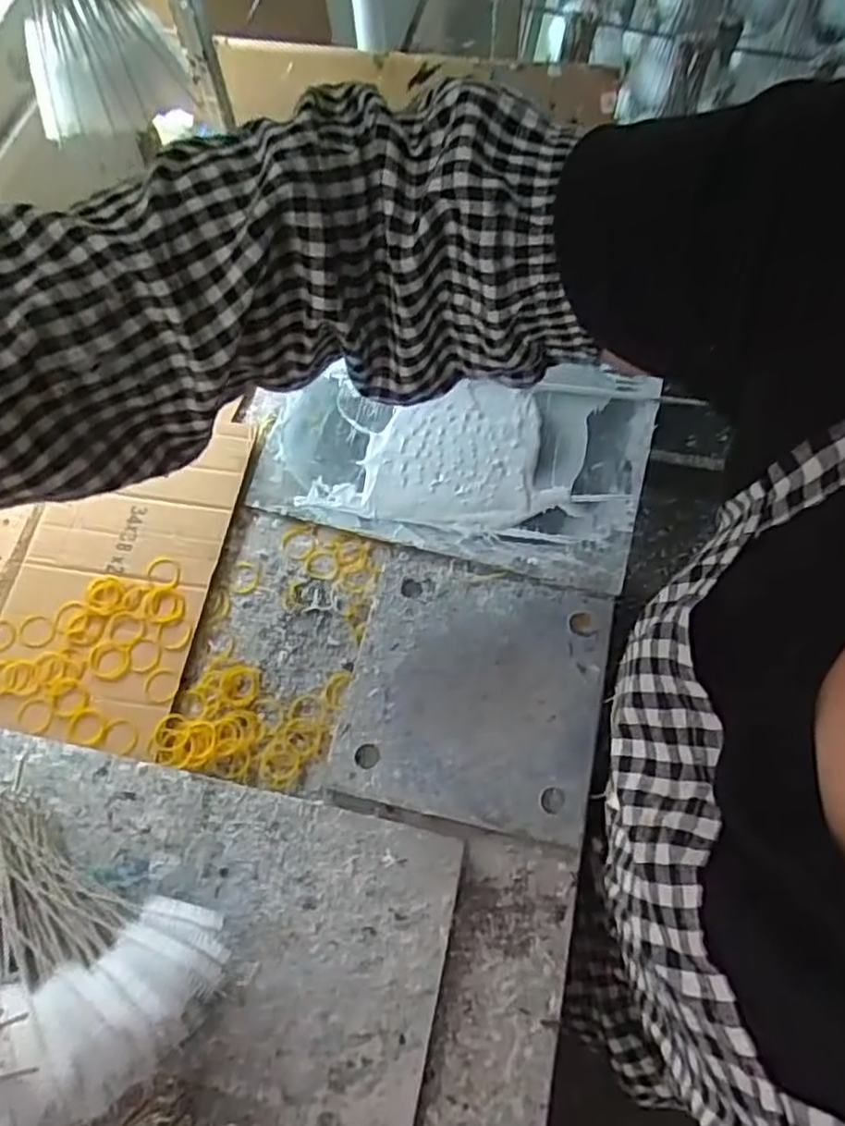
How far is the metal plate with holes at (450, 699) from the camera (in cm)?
56.1
